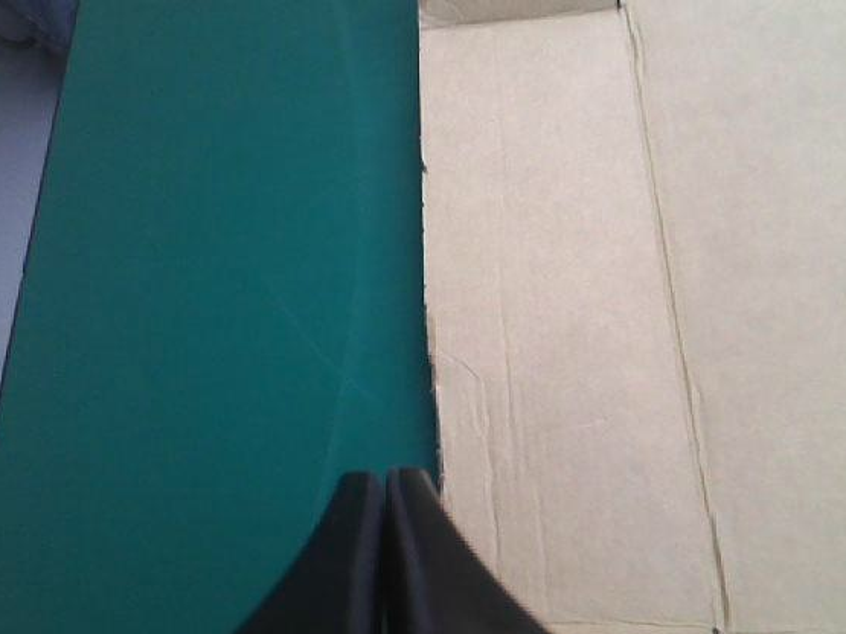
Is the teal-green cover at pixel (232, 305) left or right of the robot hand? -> left
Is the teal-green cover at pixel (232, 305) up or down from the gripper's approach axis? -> down
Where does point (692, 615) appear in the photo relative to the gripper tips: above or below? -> below
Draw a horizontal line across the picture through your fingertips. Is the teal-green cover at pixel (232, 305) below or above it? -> above
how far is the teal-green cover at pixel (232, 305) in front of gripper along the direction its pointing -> roughly 23.4 cm
